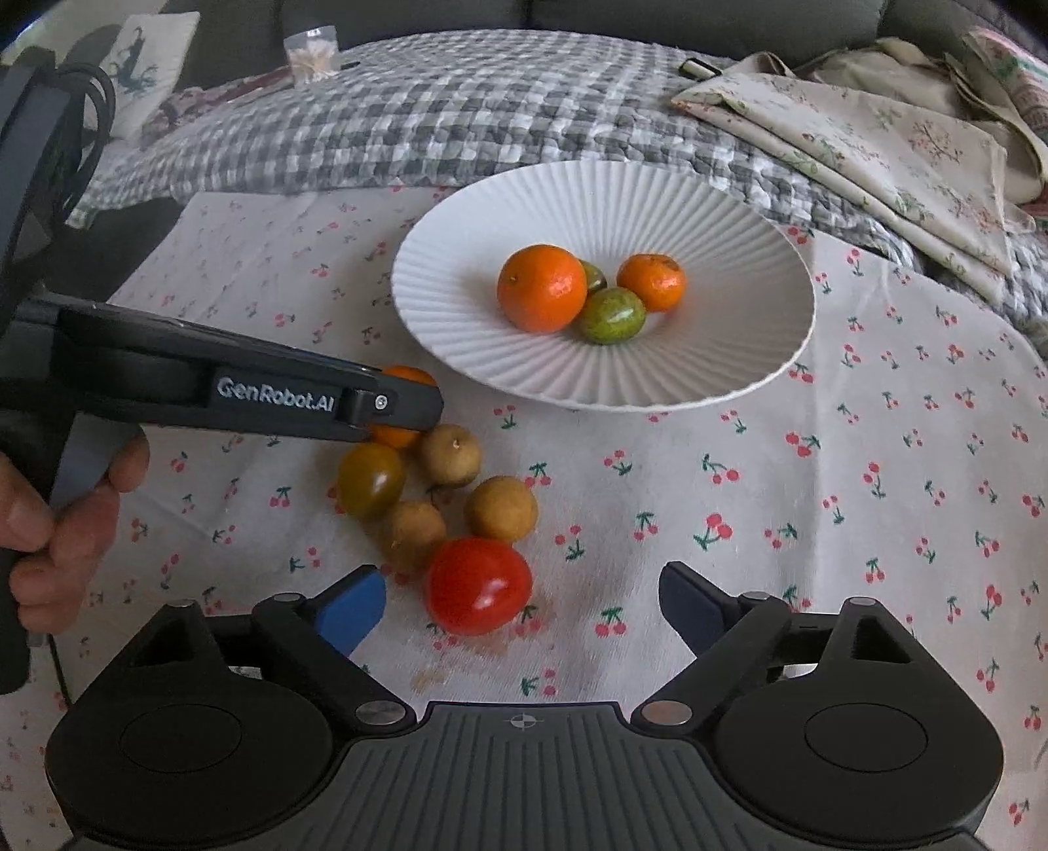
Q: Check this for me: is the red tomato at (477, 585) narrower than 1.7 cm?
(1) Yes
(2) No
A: 2
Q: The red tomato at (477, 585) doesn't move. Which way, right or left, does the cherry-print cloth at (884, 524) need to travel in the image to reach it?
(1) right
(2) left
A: 2
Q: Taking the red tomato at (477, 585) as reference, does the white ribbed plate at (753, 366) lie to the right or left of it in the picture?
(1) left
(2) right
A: 2
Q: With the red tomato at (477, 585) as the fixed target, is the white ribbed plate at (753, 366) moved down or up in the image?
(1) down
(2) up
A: 1
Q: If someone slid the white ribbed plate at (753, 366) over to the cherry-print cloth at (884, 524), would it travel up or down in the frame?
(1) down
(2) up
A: 1
